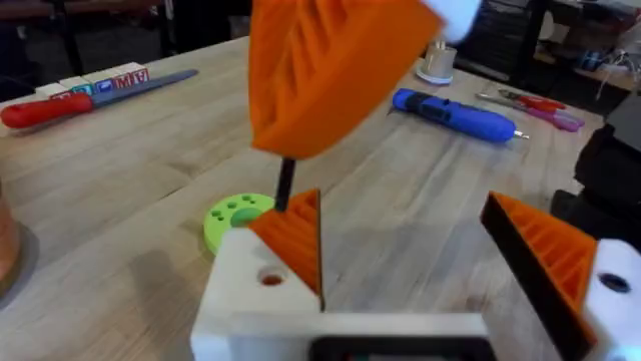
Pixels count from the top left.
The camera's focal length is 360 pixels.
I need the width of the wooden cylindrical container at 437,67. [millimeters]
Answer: 64 millimeters.
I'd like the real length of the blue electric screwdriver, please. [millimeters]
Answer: 241 millimeters.
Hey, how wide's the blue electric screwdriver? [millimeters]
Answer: 39 millimeters.
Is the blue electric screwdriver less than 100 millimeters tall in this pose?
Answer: Yes.
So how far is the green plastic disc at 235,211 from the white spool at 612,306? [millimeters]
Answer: 326 millimeters.
